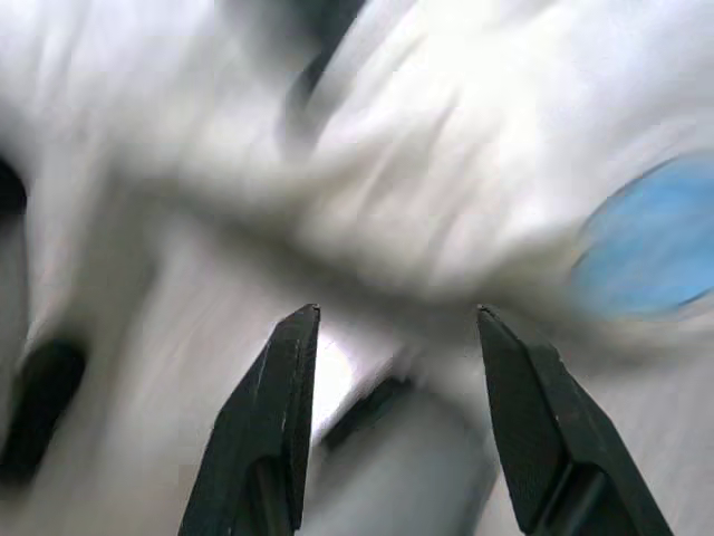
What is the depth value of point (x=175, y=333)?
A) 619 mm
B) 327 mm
A

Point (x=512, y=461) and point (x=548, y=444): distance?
18 mm

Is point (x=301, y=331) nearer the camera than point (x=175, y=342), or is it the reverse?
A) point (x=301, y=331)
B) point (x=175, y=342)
A

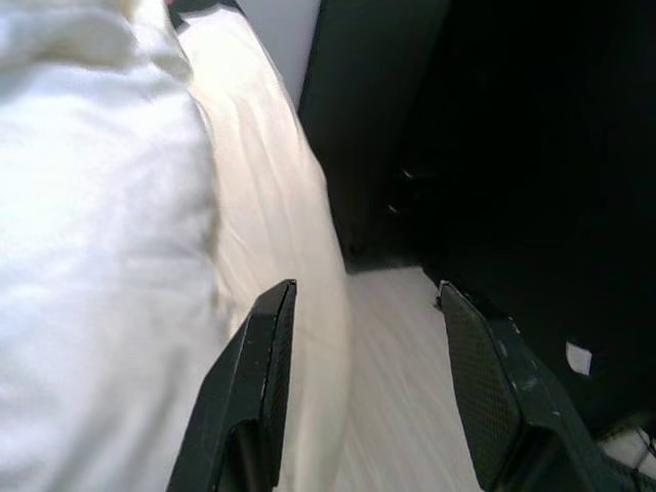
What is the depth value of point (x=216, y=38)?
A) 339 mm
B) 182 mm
A

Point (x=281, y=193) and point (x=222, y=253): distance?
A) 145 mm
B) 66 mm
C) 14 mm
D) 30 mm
B

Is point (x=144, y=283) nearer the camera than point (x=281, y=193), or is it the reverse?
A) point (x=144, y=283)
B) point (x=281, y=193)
A

